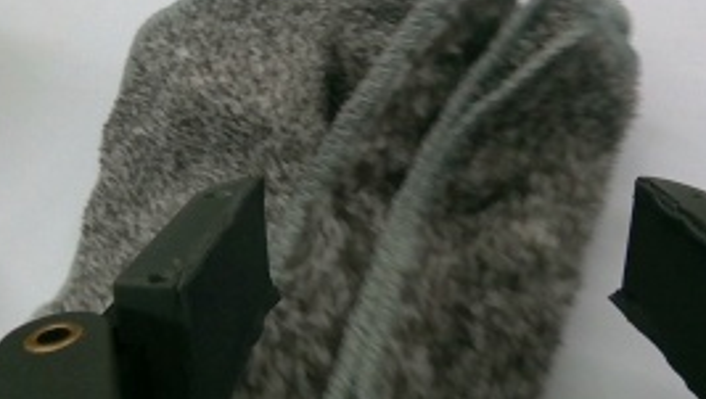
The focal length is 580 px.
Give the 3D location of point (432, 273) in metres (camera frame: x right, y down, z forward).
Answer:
(0.015, 0.013, 0.103)

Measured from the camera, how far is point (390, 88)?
0.343 ft

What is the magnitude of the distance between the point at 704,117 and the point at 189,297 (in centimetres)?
15.9

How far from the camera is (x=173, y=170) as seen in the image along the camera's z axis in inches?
5.80

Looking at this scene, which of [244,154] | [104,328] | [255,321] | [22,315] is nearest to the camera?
[104,328]

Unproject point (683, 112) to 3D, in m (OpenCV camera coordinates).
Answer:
(0.100, -0.026, 0.165)

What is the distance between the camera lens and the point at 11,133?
0.690 ft

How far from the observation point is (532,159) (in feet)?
0.416

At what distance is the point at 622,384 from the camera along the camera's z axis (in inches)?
5.27

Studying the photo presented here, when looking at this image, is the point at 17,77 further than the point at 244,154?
Yes

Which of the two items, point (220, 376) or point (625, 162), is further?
point (625, 162)

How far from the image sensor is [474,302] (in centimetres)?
11.1

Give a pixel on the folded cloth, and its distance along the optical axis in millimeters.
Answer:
(437, 191), 105 millimeters

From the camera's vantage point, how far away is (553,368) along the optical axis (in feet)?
0.455

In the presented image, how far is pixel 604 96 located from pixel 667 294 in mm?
62

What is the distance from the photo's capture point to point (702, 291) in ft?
0.238

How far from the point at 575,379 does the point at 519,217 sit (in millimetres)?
45

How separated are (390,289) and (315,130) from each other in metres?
0.044
